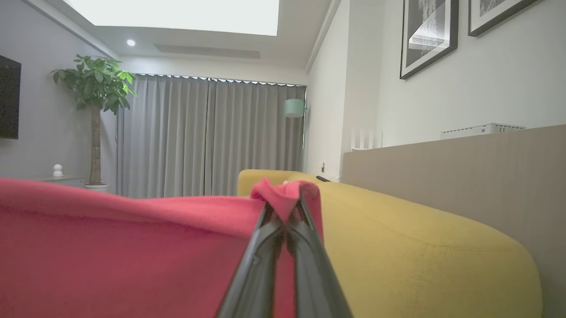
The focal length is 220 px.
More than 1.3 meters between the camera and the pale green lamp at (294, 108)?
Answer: Yes
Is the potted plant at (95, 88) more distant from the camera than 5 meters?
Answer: No
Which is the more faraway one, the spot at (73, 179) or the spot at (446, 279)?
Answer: spot at (73, 179)
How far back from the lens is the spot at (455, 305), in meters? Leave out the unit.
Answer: 0.36
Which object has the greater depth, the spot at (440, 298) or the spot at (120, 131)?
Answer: spot at (120, 131)
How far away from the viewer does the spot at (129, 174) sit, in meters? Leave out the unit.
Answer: 3.33
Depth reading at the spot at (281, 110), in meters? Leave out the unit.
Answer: 3.47
